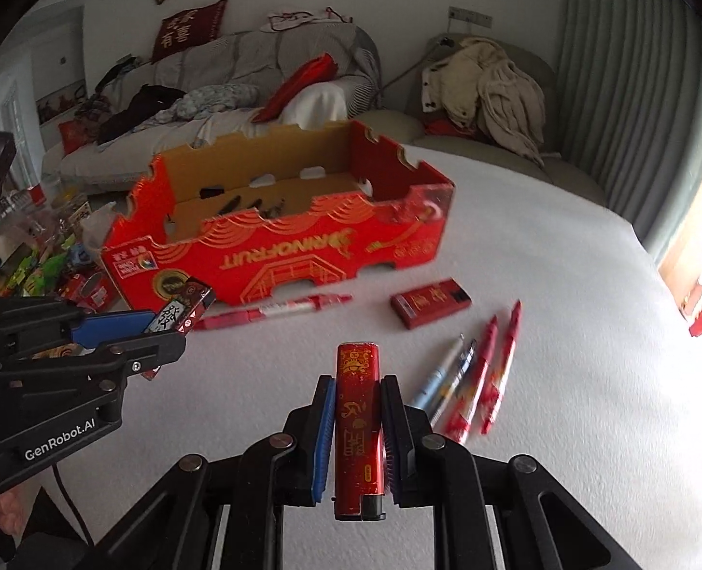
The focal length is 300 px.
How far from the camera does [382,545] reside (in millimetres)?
118

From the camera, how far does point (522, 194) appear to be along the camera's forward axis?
17.58 inches

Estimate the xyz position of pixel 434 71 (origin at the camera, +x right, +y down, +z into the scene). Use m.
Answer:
(0.369, -0.991, 1.074)

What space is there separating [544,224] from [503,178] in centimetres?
15.1

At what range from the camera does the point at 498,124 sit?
3.104 ft

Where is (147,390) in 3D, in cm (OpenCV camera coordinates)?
(-15.6, 7.7, 17.8)

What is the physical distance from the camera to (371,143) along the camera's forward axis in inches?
13.68

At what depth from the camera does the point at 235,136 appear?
0.343 m

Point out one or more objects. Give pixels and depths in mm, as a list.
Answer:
- red pen (278, 308): 234 mm
- small flat red packet (429, 304): 239 mm
- open red cardboard box (283, 258): 221 mm
- white table (547, 267): 305 mm
- red lighter (357, 426): 101 mm

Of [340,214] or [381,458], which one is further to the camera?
[340,214]

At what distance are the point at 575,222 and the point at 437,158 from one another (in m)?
0.283

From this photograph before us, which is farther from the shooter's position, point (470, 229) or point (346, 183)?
point (346, 183)

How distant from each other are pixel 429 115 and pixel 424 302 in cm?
116.3

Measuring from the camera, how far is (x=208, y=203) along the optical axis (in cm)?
36.7

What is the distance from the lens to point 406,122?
3.357 feet

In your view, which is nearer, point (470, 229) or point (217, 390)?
point (217, 390)

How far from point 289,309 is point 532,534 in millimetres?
220

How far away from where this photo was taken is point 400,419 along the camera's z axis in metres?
0.084
